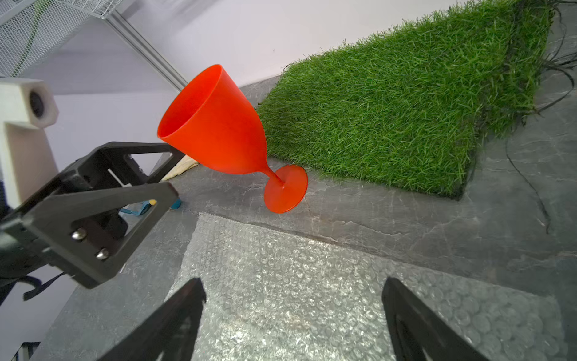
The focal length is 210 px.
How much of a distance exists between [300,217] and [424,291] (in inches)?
5.60

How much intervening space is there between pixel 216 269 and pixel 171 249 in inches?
5.25

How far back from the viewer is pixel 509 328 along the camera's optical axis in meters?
0.140

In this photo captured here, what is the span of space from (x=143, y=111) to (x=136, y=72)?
0.105 metres

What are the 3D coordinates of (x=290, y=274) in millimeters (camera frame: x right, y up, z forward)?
(3, -100, 239)

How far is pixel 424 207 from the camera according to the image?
199 millimetres

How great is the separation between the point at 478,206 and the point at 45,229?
0.307 m

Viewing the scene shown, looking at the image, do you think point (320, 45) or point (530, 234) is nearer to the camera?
point (530, 234)

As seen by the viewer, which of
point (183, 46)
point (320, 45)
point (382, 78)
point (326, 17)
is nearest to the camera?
point (382, 78)

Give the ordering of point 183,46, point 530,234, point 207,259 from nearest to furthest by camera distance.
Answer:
point 530,234 → point 207,259 → point 183,46

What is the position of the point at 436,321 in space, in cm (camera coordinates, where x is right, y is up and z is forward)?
(4.9, -4.4, 6.9)

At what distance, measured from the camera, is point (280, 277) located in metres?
0.244

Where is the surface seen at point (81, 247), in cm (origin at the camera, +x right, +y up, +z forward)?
(-12.8, -3.8, 13.0)

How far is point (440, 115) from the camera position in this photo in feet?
0.655

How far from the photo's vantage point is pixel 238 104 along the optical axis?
0.177m

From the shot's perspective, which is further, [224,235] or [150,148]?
[224,235]

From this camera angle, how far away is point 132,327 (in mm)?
337

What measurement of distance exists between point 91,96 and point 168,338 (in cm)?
71.6

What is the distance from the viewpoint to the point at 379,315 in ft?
0.591

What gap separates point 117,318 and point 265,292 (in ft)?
1.020

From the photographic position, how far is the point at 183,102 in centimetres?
19.8

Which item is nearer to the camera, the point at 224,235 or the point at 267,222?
the point at 267,222

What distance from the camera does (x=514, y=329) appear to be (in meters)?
0.139
